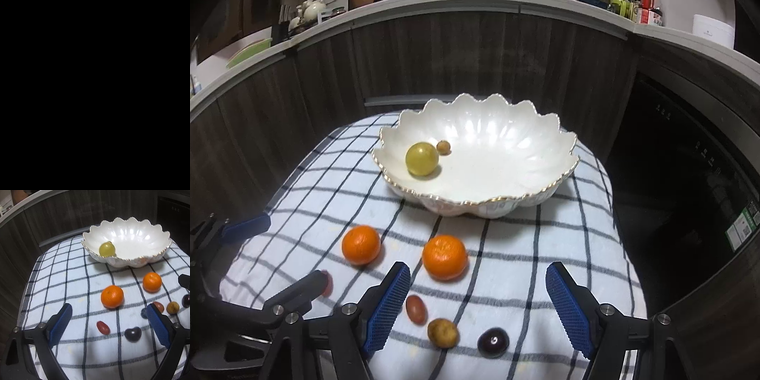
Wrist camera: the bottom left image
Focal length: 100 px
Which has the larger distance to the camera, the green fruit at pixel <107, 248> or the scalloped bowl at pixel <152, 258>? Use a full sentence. Comparing how far the green fruit at pixel <107, 248> and the scalloped bowl at pixel <152, 258> are from the camera, the farther is the green fruit.
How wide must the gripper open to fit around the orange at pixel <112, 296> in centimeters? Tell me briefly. The orange at pixel <112, 296> is approximately 4.7 cm in width.
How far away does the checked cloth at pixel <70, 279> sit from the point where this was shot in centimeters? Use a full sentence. Relative to the camera, the checked cloth at pixel <70, 279> sits at a depth of 27.3 cm.
